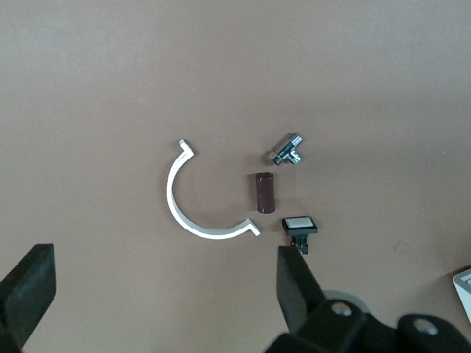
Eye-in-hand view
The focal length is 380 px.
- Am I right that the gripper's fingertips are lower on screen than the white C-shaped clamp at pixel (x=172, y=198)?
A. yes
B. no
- A
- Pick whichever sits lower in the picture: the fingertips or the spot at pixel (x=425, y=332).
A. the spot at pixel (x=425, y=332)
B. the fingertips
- A
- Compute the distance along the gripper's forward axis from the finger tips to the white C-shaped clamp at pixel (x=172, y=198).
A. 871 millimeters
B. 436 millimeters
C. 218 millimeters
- B
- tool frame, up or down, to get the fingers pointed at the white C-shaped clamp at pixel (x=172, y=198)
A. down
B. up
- A
